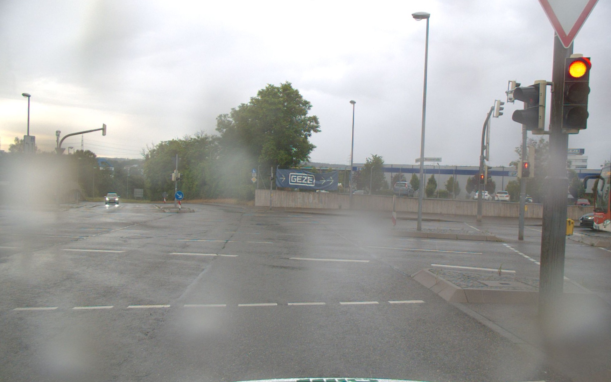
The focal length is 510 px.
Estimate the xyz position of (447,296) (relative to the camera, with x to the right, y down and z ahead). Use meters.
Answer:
(1.99, 1.50, 7.46)

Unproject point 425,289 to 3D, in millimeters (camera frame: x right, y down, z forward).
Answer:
(1761, 1490, 7886)

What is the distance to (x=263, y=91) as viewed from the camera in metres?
49.3

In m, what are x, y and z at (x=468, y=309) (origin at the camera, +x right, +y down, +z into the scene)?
(2.12, 1.55, 6.88)

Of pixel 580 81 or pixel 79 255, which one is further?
pixel 79 255

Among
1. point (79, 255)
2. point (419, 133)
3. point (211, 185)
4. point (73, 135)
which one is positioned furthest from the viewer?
point (211, 185)

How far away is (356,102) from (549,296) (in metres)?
33.5

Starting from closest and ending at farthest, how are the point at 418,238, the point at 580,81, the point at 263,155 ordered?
the point at 580,81 → the point at 418,238 → the point at 263,155

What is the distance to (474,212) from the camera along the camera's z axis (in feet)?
112

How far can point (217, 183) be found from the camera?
70.1 meters

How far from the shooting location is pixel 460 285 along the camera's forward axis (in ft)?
25.1

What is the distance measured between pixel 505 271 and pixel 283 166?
40.9 metres

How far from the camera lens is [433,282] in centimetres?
833

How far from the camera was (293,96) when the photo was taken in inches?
1913

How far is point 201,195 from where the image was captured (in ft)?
252

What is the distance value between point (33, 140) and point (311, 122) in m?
24.2

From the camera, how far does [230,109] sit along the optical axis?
188ft

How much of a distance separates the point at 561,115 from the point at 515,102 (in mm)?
552

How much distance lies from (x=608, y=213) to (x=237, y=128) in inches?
1478

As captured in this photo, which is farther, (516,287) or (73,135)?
(73,135)

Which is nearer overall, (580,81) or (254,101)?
(580,81)

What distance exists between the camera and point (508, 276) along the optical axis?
29.0ft

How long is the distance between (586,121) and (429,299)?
3.02 meters
